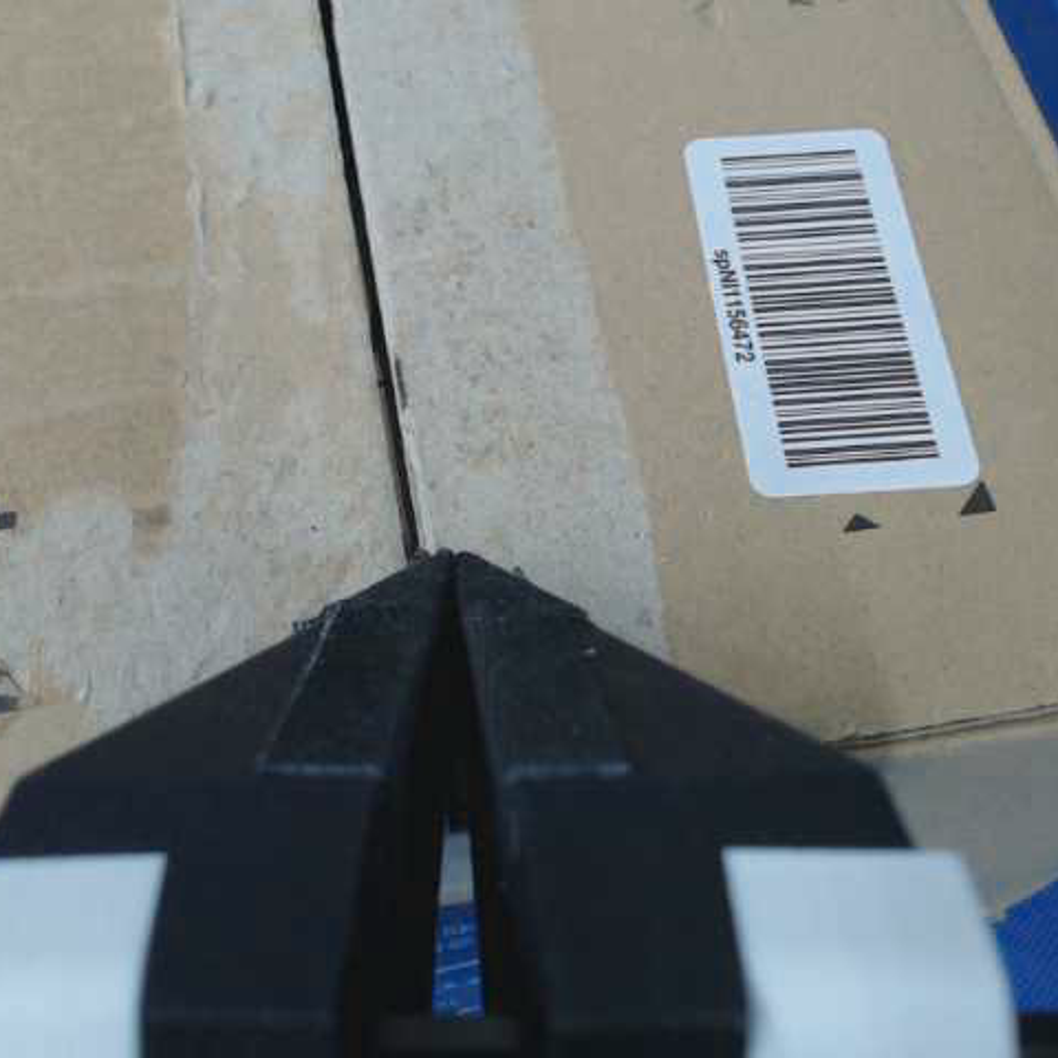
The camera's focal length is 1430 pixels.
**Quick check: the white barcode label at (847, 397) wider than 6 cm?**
No.

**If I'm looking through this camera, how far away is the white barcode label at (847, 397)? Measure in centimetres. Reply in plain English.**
The camera is separated from the white barcode label at (847, 397) by 18 cm.

